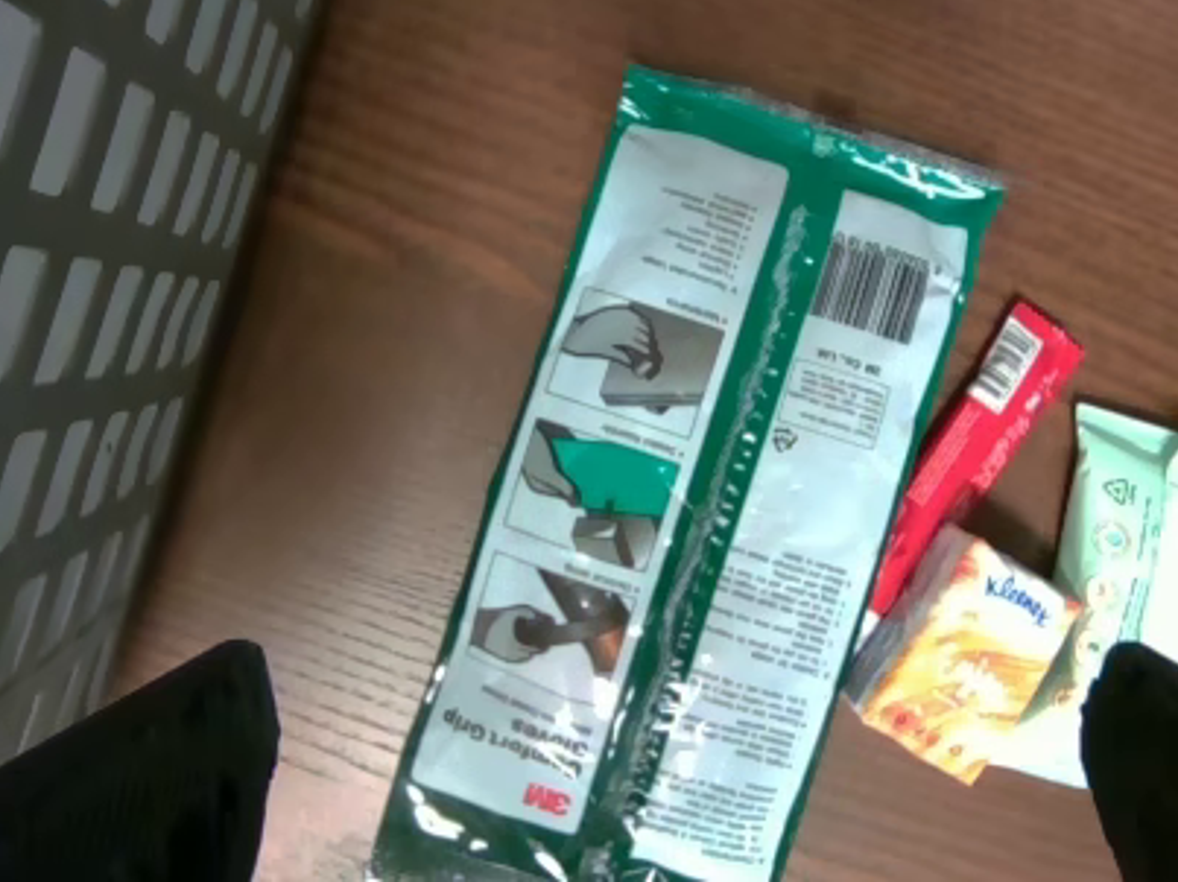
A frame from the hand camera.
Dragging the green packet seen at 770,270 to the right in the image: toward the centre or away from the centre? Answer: away from the centre
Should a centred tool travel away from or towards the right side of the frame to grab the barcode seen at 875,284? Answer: towards
